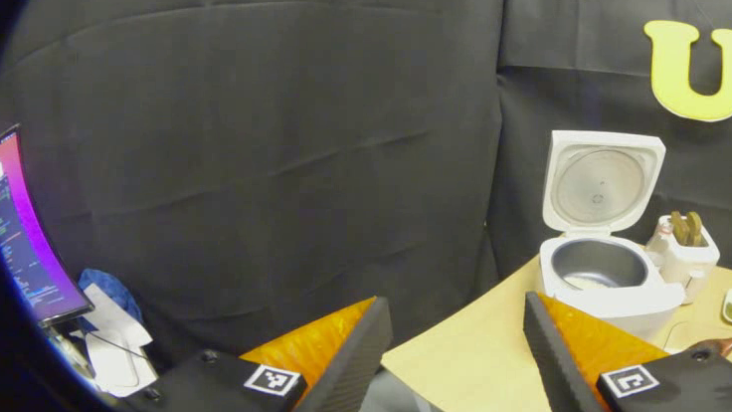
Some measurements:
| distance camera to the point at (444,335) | 63.2 cm |
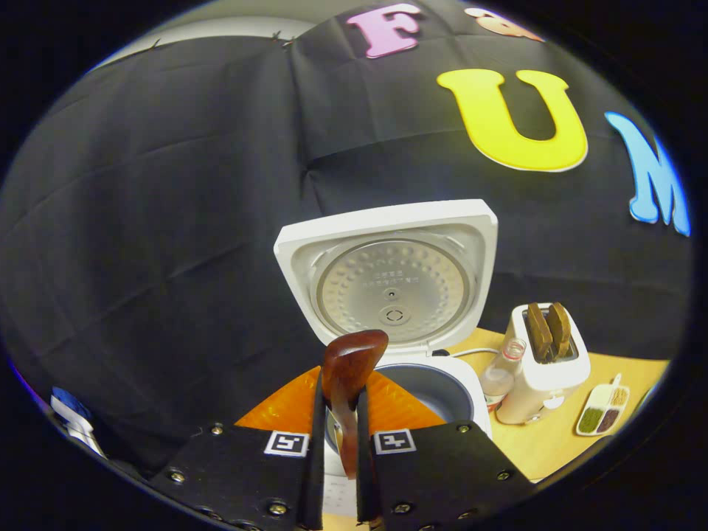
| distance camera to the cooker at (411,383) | 31.6 cm |
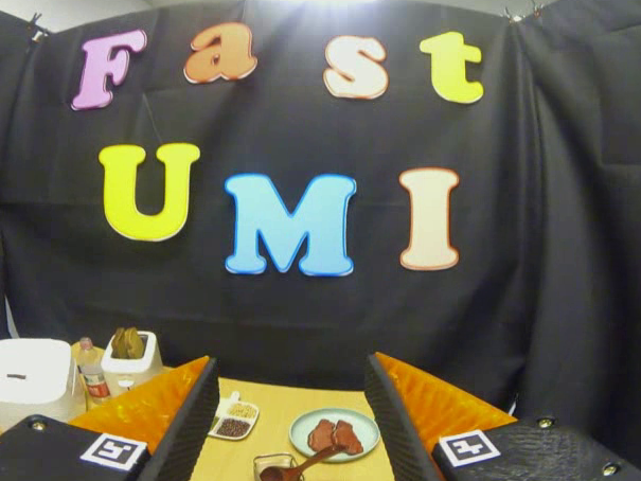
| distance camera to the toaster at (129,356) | 67.2 cm |
